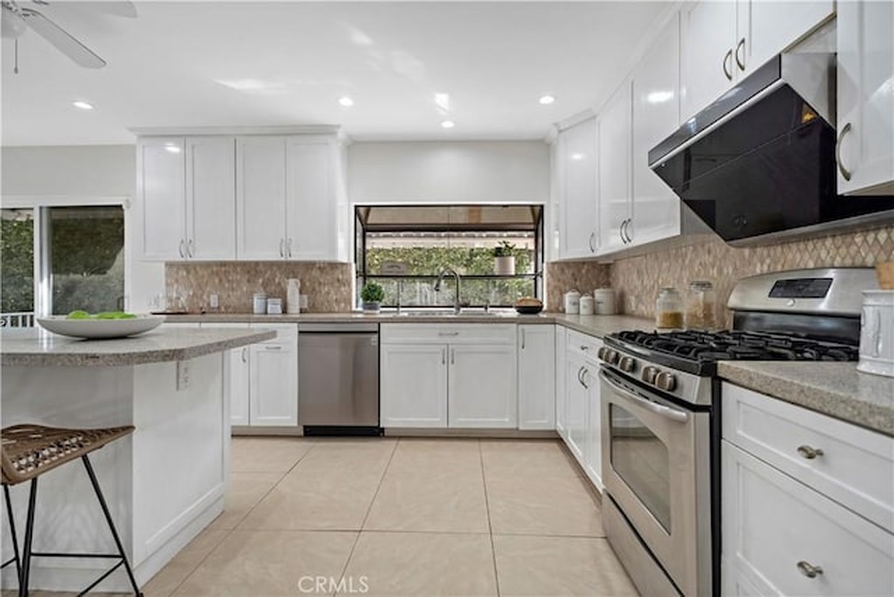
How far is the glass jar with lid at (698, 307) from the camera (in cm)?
235.9
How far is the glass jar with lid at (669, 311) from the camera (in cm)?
243.0
